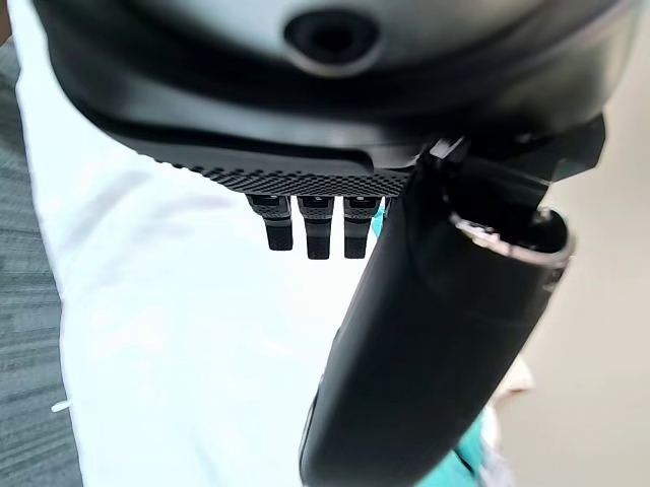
The surface at (597,154) — depth? Report lengths in inches. Return JSON.
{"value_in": 2.9}
Report the depth value at the surface at (310,212). Report lengths in inches. Return JSON.
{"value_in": 5.7}
Distance, the surface at (400,411) to the surface at (597,154)? Report lengths in inches. Return JSON.
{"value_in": 3.0}
How much distance separates the camera from the surface at (442,380)? Report lengths in inches. Return JSON.
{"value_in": 2.7}
Which is the more distant of the surface at (195,169) and the surface at (254,374)? Return JSON.
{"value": "surface at (254,374)"}
Depth reading at the surface at (365,123)? Report lengths in inches. Return JSON.
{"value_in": 2.2}
How far apart are the surface at (310,212) and the surface at (195,169) in real space, point to point? Report lengths in inches. Return JSON.
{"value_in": 3.0}
